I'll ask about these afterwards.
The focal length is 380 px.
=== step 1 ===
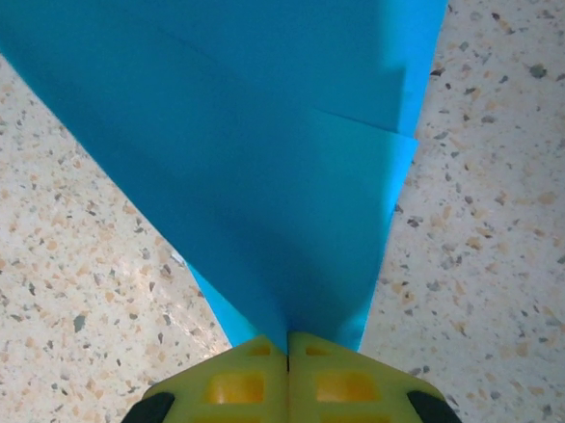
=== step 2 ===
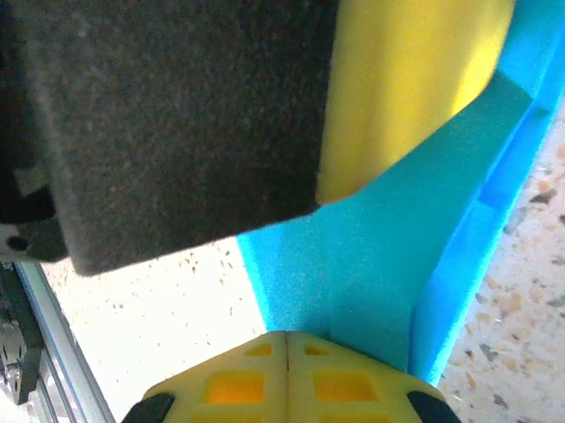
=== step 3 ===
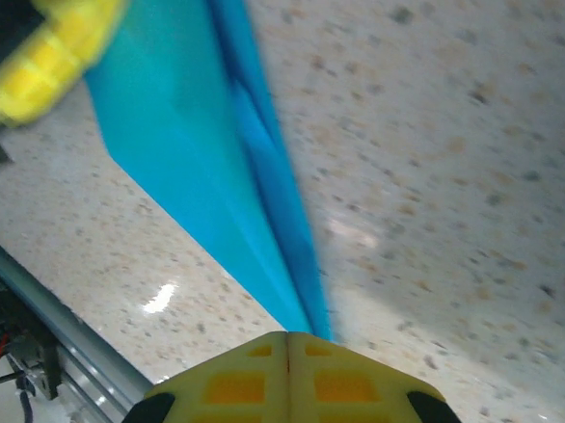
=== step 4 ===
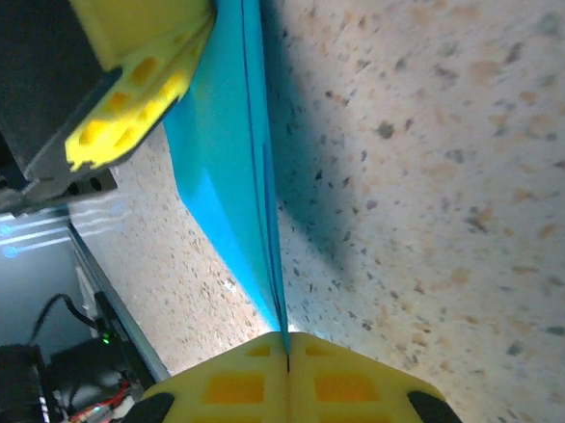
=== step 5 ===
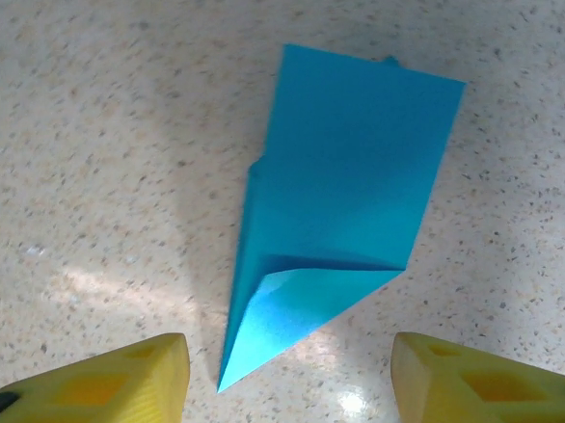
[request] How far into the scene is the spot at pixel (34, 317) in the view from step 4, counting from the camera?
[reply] approx. 63.8 centimeters
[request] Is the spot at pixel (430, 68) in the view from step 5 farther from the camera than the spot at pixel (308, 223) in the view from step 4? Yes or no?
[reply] yes
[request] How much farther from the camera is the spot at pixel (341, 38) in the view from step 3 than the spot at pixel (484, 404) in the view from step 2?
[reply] 2.5 centimeters
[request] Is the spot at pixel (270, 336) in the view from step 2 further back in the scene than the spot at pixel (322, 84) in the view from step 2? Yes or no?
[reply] yes
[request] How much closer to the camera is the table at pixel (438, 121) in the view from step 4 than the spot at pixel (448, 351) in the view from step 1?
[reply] 2.4 centimeters
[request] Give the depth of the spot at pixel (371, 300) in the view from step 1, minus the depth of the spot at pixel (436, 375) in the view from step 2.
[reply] 2.1 centimeters
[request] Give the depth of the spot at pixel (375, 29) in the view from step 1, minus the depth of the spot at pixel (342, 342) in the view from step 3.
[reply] -2.3 centimeters
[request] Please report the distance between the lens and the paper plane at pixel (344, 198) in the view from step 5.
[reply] approx. 18.5 centimeters
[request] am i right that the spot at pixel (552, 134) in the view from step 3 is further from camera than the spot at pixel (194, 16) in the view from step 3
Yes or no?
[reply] no
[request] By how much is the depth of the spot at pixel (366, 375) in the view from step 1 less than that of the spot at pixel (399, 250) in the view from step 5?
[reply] 13.7 centimeters
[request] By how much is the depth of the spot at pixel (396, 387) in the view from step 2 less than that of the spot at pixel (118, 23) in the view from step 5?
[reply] 13.3 centimeters
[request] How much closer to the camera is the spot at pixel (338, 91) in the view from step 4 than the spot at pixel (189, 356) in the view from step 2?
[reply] 5.0 centimeters
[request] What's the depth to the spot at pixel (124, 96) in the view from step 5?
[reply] approx. 20.3 centimeters
